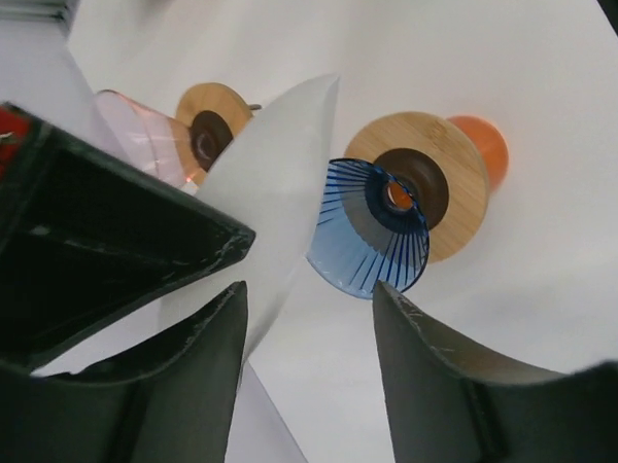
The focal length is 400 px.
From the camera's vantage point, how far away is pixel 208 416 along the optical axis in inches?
3.53

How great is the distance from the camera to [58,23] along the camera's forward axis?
0.801 meters

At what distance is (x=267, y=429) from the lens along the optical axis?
30.35 inches

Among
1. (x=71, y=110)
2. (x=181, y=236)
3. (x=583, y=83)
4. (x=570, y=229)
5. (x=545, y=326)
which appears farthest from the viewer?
(x=71, y=110)

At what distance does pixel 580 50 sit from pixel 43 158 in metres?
0.392

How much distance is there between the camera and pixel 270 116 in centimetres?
16.2

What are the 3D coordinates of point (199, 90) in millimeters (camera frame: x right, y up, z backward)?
(-110, 142, -405)

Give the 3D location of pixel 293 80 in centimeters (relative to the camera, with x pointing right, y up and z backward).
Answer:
(-2.0, 18.9, -50.7)

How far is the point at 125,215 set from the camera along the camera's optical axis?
0.396 ft

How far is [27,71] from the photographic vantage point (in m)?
0.724

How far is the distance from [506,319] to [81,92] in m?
0.823

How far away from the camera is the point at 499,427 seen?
5.2 centimetres

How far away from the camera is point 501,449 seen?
0.053m

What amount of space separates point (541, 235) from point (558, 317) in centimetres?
9.1

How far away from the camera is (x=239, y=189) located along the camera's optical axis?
0.532 feet

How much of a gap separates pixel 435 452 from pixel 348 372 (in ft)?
1.906

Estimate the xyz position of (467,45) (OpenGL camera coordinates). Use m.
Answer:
(0.149, 0.175, -0.376)

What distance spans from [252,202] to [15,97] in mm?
749

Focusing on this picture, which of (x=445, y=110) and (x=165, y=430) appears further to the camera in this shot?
(x=445, y=110)

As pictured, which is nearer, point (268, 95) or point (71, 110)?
point (268, 95)

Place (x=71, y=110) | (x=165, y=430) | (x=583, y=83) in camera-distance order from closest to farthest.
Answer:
(x=165, y=430) → (x=583, y=83) → (x=71, y=110)

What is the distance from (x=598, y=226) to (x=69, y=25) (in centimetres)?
91.5

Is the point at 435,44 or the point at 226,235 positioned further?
the point at 435,44
